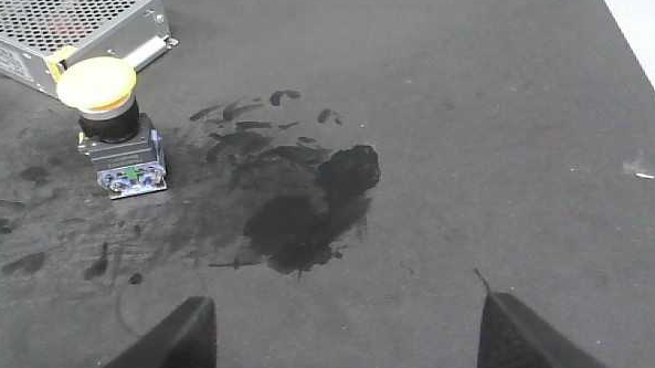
Shift the hand to face the white label at column 9, row 61: how much over and up or down? 23.6 centimeters to the left and 2.2 centimeters up, roughly.
